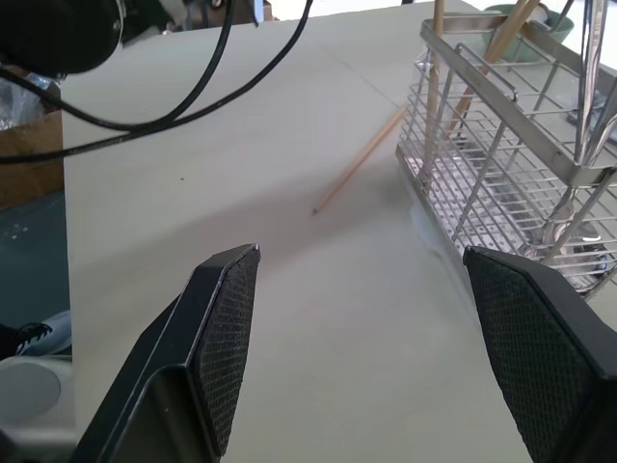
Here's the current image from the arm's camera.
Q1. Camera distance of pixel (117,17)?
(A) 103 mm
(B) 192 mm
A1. (B)

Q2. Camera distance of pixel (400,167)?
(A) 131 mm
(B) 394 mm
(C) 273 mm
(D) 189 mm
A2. (B)

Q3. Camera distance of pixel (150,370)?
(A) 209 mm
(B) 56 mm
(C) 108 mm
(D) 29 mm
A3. (B)

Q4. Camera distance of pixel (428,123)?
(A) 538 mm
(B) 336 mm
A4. (B)

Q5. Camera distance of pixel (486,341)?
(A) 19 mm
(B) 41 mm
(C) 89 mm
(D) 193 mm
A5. (C)

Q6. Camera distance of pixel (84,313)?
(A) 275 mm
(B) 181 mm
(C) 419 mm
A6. (A)

